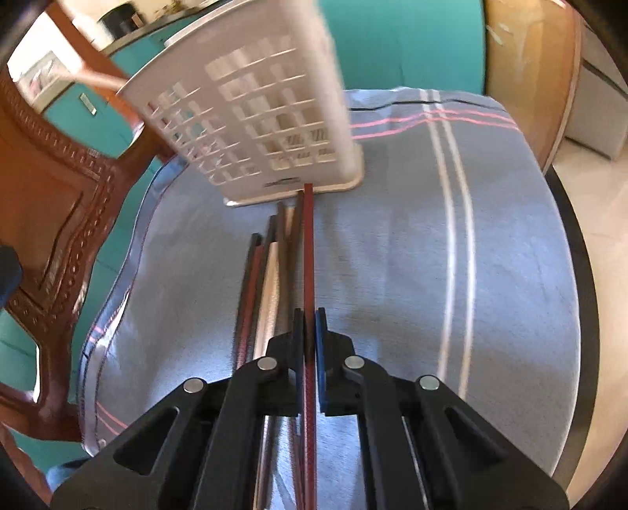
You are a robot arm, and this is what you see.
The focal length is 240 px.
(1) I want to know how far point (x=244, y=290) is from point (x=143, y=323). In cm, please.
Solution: ~10.5 cm
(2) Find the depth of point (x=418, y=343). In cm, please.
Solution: ~10.4 cm
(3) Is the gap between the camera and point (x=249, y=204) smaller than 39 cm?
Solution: yes
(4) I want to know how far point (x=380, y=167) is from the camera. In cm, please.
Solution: ~16.0 cm
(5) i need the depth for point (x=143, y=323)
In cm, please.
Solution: ~16.3 cm
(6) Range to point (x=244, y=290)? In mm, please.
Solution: ~151 mm
